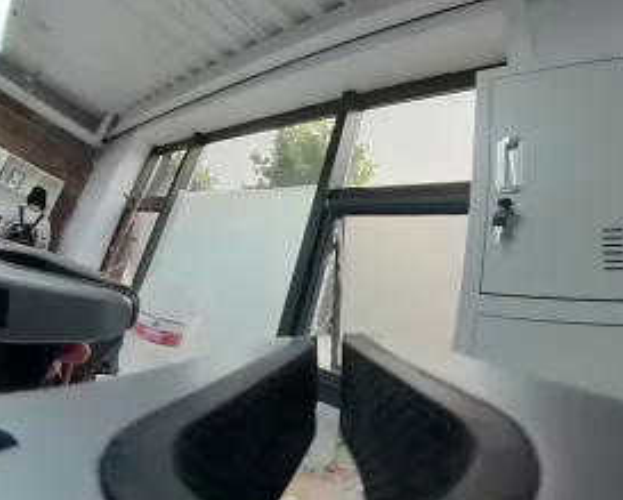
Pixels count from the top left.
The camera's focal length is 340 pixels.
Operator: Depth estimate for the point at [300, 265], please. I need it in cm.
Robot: Approx. 170.3 cm.
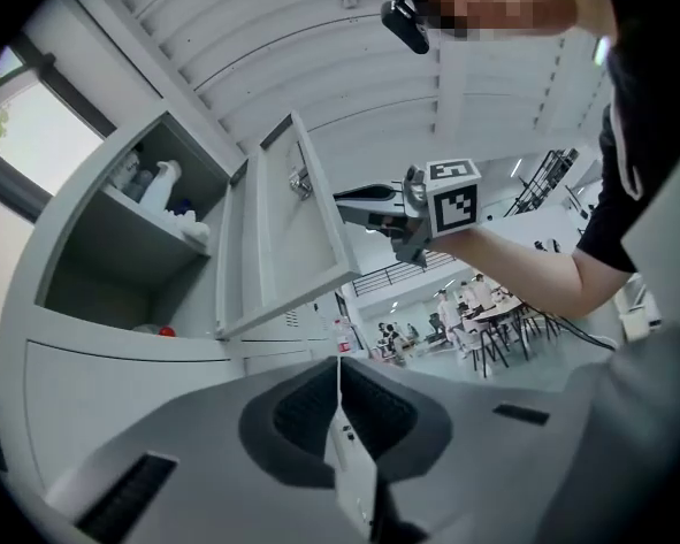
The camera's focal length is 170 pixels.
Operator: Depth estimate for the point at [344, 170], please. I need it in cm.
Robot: Approx. 161.7 cm.
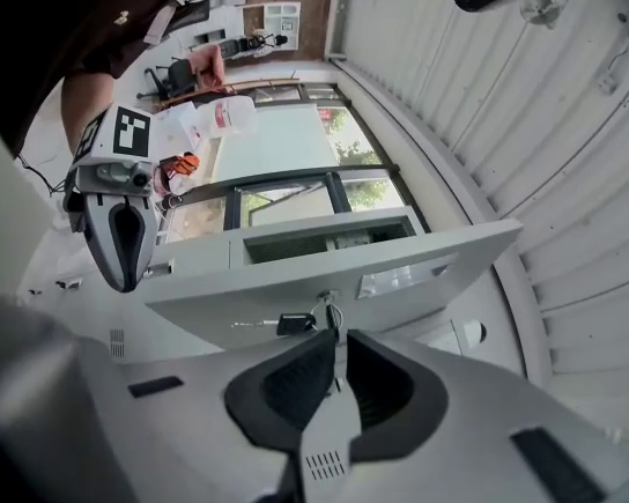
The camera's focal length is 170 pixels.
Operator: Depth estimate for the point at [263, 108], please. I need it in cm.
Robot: Approx. 228.6 cm.
